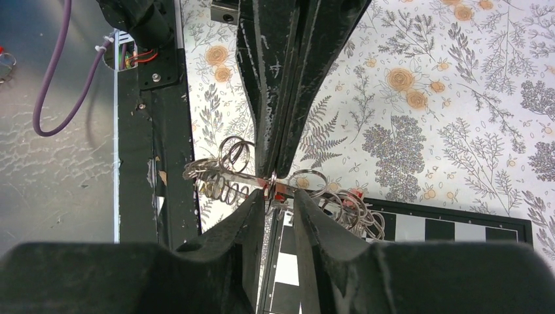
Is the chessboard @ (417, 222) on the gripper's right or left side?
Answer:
Right
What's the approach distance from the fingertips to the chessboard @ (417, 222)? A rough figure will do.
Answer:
87mm
